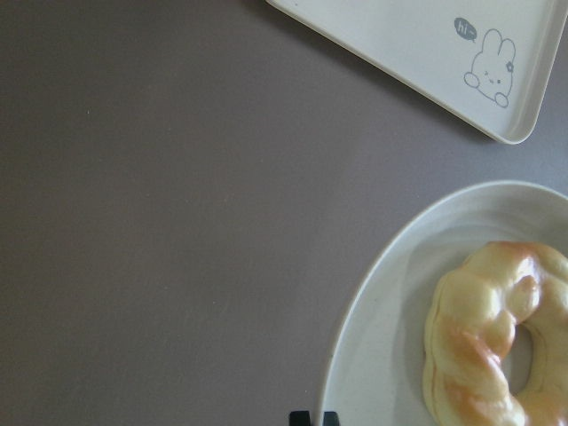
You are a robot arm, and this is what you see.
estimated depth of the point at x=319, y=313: 33 centimetres
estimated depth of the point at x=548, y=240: 22 centimetres
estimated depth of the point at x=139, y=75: 27 centimetres
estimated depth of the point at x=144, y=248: 27 centimetres
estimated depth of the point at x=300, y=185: 31 centimetres
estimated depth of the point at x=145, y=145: 27 centimetres
